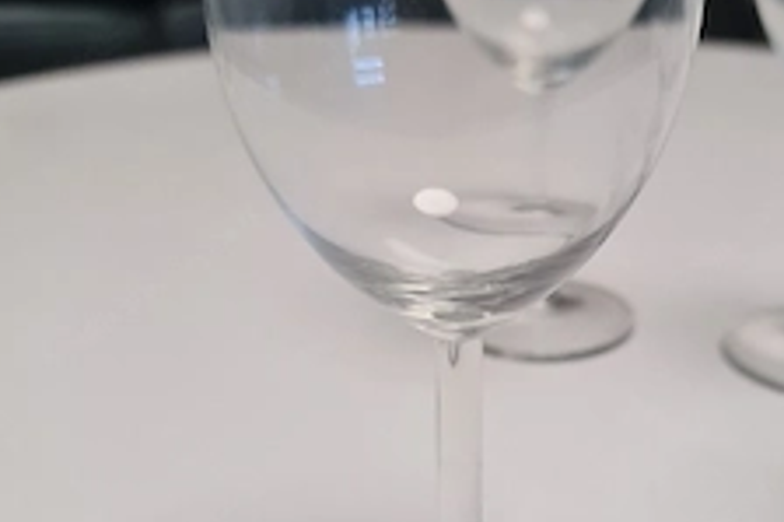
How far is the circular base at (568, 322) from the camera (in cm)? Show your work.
Endpoints: (484, 342), (631, 308)
Actual size ≈ 5.8 cm
Apparent size = √((631 − 484)² + (342 − 308)²) = 151 px
Focal length ≈ 1010 px
Distance = focal length × actual size / apparent size = 1010 × 5.8 / 151 = 38.8 cm
